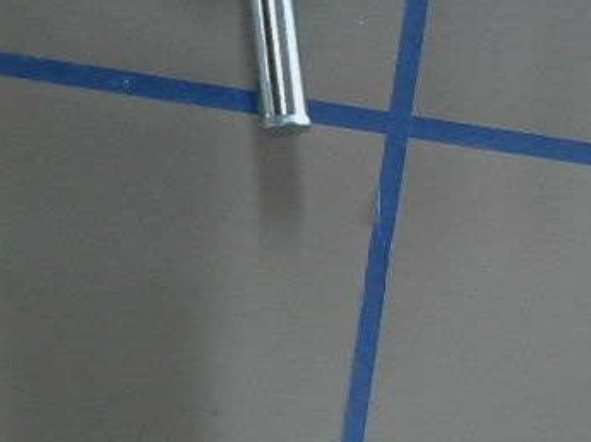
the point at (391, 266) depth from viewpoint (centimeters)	35.1
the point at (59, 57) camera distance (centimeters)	35.7
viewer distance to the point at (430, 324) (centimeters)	35.0
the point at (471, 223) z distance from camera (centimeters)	34.9
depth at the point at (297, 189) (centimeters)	35.3
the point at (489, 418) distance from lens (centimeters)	34.8
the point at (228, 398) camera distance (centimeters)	35.3
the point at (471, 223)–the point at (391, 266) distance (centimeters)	4.1
